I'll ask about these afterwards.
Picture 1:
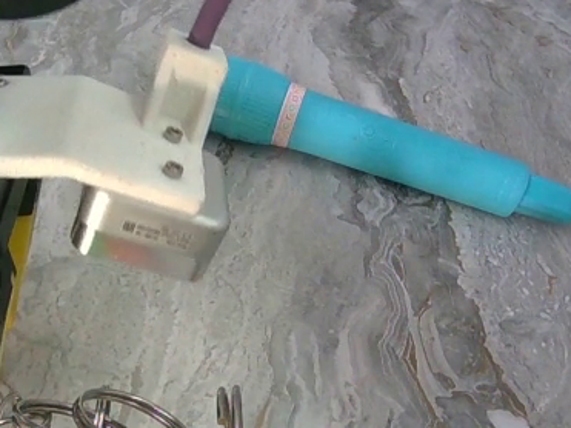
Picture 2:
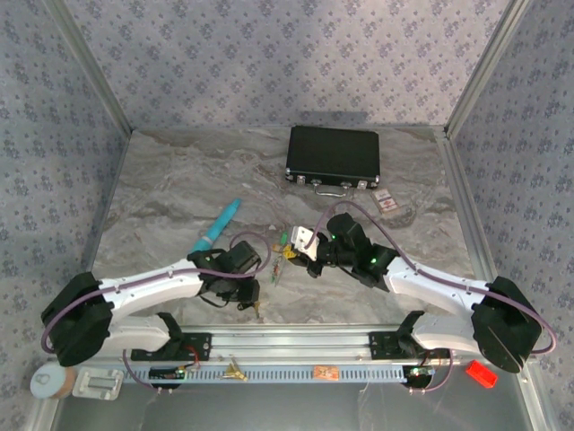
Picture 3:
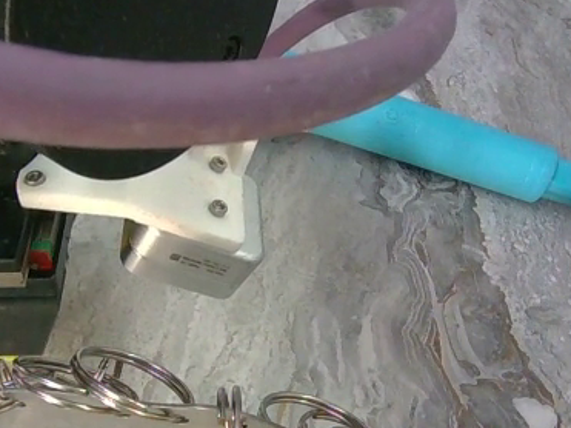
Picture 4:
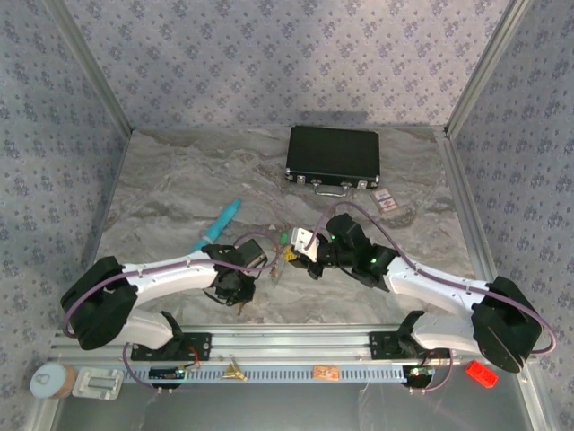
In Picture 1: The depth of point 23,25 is 39.9 cm.
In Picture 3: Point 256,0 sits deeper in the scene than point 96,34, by 2.7 cm.
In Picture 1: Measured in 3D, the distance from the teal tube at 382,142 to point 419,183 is 3.2 cm.
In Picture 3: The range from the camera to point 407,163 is 35.9 cm.
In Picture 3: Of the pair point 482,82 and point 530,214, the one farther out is point 482,82.
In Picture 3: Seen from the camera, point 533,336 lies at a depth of 29.6 cm.
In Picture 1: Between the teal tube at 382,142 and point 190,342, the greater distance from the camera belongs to the teal tube at 382,142.
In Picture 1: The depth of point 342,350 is 28.2 cm.
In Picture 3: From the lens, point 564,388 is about 28.0 cm away.
